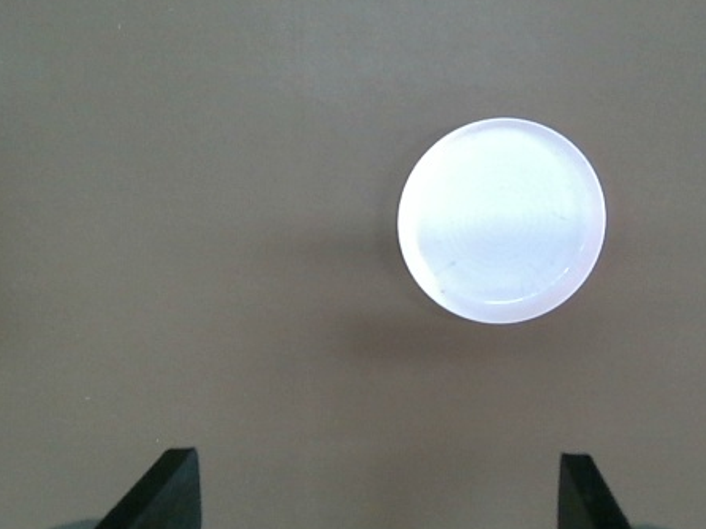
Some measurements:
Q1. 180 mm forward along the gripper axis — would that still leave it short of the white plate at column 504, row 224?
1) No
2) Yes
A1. 2

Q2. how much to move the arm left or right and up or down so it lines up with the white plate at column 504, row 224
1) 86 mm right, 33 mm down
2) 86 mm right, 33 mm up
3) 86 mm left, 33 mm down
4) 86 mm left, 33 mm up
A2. 2

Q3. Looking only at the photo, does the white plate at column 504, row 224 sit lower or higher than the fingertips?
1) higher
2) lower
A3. 1

